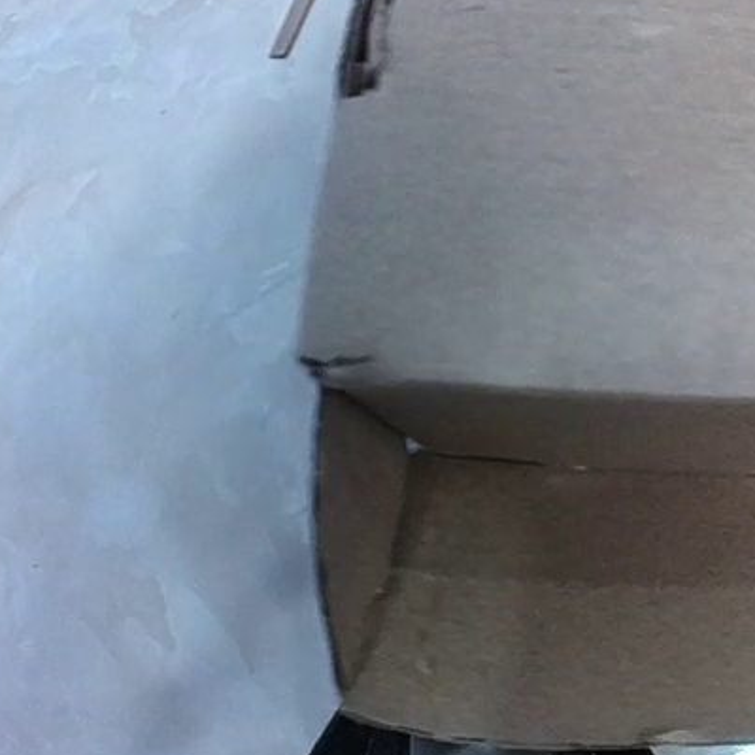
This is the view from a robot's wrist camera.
the box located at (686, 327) horizontal side vs hand = Right
Own-frame vertical gripper shift toward the box = Up
camera-to-box distance = 6.1 centimeters
